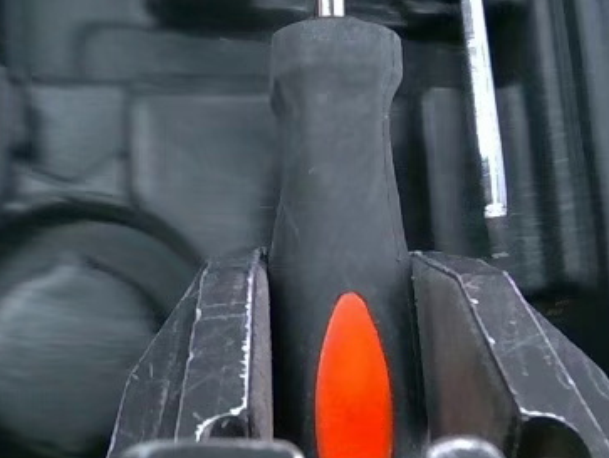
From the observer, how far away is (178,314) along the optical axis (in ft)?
0.259

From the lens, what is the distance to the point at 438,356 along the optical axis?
82 mm

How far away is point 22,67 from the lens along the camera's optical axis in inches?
4.72

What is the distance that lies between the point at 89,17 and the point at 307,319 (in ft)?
0.248

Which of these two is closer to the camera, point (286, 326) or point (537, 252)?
point (286, 326)

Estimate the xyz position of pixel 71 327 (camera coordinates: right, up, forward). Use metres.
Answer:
(-0.040, -0.017, 0.113)

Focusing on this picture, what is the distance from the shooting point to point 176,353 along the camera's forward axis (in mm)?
70

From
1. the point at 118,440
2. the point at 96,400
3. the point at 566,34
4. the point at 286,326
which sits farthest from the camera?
the point at 566,34

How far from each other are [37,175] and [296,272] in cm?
5.3

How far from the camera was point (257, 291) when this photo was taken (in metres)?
0.085

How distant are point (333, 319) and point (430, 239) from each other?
1.96 inches

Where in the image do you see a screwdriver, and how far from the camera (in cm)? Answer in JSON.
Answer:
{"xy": [338, 307], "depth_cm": 8.7}

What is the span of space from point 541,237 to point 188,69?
0.074m

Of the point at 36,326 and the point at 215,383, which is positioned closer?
the point at 215,383

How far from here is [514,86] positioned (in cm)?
13.4

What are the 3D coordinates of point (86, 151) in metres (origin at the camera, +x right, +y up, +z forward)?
(-0.038, 0.014, 0.115)

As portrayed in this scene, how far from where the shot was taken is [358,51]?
99mm

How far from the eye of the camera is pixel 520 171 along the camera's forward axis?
0.429 ft
